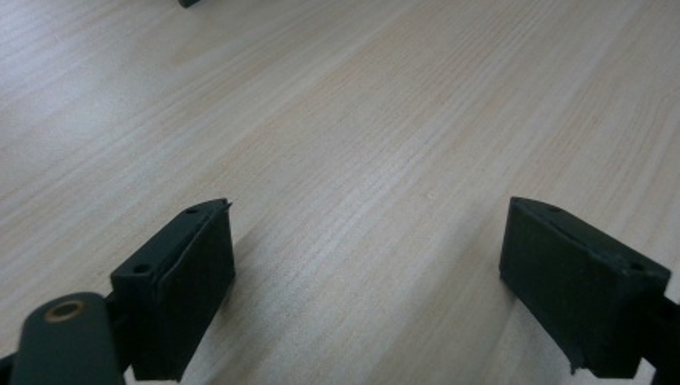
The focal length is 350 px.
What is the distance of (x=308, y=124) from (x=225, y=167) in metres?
0.03

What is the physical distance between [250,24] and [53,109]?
87mm

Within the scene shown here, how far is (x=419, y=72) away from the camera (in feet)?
0.48

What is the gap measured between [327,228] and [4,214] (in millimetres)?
104

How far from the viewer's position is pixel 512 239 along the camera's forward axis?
0.285 ft

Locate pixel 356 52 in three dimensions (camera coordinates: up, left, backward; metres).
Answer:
(0.061, -0.007, -0.151)

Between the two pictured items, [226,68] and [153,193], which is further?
[226,68]

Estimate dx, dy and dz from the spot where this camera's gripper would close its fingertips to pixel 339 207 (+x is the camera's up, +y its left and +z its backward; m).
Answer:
(0.003, 0.010, 0.000)

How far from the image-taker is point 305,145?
0.414ft

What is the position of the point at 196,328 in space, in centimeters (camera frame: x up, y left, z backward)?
(-2.7, 2.8, -6.9)

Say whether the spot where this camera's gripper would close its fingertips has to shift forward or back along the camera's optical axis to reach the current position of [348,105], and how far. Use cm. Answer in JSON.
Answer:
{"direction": "forward", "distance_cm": 2.3}

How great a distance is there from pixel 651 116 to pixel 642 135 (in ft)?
0.04

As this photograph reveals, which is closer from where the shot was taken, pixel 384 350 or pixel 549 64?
pixel 384 350

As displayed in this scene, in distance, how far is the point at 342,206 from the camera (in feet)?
0.38

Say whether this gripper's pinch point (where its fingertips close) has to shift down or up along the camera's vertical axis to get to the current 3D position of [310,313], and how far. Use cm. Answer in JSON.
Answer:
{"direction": "down", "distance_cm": 2.6}

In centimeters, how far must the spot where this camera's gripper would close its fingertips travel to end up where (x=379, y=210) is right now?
0.4

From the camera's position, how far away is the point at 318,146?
126 millimetres

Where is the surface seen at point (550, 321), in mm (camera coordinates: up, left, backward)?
(-28, -46, -75)

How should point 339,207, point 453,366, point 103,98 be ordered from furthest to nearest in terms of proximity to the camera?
point 103,98 → point 339,207 → point 453,366

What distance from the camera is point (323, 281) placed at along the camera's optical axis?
0.335 ft

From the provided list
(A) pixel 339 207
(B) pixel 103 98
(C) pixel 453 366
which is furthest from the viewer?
(B) pixel 103 98

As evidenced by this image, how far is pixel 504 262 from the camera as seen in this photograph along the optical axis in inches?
3.89

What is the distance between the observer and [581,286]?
6.6 cm

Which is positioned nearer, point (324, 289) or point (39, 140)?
point (324, 289)

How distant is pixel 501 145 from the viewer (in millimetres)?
128

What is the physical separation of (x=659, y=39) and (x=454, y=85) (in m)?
0.10

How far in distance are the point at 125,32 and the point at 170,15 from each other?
0.02m
